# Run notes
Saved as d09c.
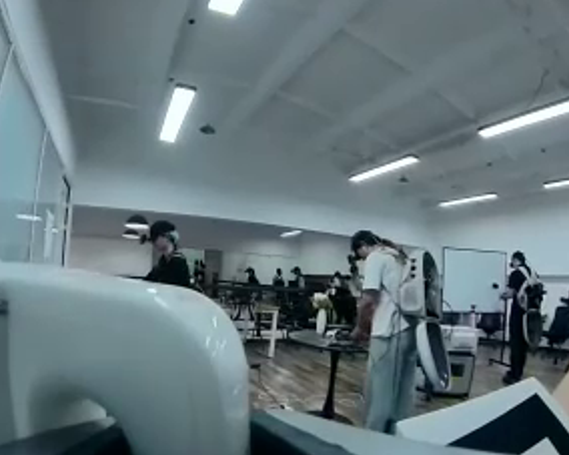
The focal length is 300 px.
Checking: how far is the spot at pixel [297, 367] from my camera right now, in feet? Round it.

12 ft

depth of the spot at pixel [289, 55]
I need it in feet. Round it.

11 ft

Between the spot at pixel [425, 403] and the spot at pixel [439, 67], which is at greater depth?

the spot at pixel [439, 67]

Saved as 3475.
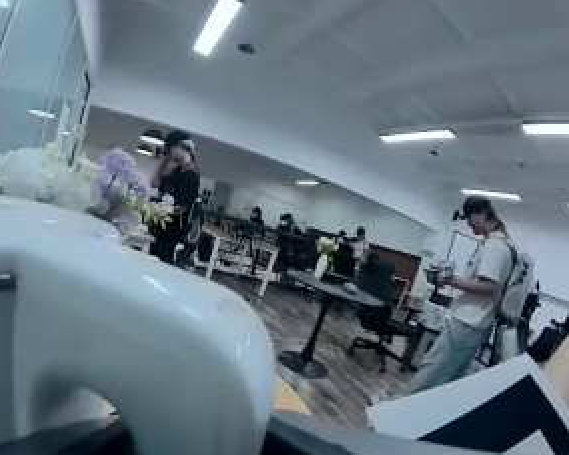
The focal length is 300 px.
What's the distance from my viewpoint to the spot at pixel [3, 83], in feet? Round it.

3 ft

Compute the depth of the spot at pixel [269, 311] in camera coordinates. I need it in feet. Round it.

12 ft

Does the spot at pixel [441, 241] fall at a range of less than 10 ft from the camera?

nope

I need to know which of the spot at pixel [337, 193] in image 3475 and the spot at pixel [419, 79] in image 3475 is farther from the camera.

the spot at pixel [337, 193] in image 3475

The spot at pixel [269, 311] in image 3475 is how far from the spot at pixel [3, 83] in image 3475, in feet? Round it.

11 ft

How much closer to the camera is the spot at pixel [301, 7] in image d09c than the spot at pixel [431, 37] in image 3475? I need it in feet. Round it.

2 ft

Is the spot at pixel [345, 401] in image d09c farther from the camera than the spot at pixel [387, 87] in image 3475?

nope

